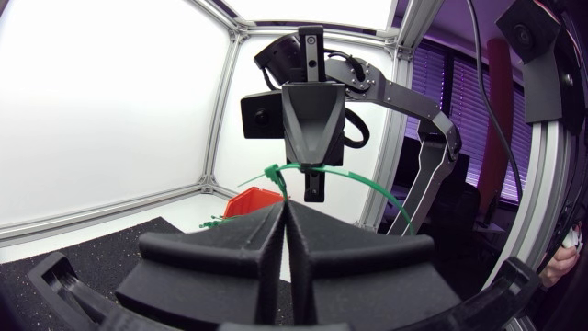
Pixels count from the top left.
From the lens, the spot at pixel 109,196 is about 469 mm away.
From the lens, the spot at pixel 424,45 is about 2010 mm away.
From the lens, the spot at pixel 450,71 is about 1830 mm away.
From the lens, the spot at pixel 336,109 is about 137 mm away.
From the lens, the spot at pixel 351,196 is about 753 mm away.
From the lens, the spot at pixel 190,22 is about 613 mm away.
